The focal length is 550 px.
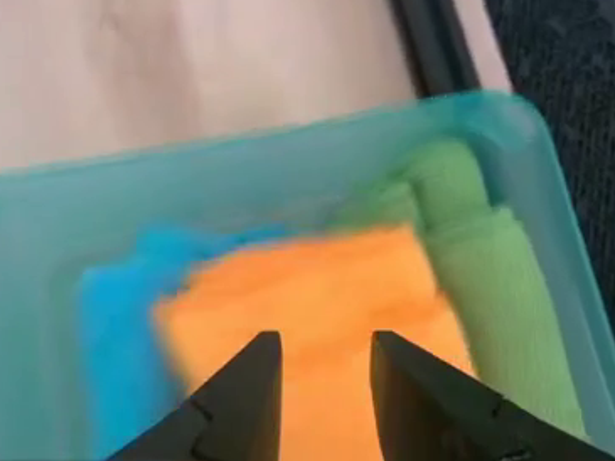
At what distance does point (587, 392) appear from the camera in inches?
7.77

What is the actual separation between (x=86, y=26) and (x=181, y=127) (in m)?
0.07

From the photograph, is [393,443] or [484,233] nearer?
[393,443]

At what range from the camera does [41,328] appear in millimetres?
220

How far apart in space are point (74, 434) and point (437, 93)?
0.722 ft

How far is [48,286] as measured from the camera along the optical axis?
0.22 metres

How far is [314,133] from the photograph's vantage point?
0.858 feet

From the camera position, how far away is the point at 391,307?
0.19 metres

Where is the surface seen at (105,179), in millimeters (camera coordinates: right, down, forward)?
(-91, -23, 240)

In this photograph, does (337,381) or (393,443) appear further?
(337,381)

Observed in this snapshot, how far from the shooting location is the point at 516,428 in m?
0.07

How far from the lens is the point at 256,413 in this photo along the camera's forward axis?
69 millimetres

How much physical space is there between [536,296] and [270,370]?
0.14 m

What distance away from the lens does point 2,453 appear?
0.673 ft

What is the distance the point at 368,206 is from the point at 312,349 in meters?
0.06

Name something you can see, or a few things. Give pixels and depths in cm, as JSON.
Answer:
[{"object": "green towel", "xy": [494, 271], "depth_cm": 20.3}, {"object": "orange towel", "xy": [322, 288], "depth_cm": 19.1}, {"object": "blue towel", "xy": [117, 347], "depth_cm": 19.7}]

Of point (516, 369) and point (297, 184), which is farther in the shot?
point (297, 184)

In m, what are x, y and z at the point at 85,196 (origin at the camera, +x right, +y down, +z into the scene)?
(-0.099, -0.015, 0.237)
